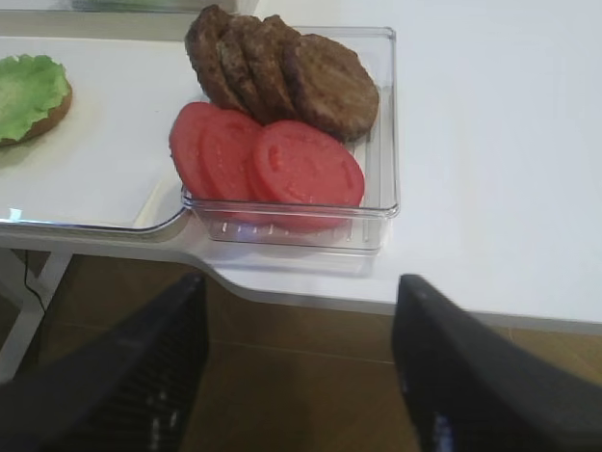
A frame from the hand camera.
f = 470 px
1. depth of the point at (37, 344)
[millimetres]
I'd say 1211 millimetres.
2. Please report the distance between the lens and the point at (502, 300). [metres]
Looks like 0.291 metres.
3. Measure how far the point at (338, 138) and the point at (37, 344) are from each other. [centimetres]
Estimated: 116.5 centimetres.
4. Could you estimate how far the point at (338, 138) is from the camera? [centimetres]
It's about 35.0 centimetres away.
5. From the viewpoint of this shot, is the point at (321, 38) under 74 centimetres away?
yes
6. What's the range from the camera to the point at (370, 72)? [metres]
Close to 0.410 metres.
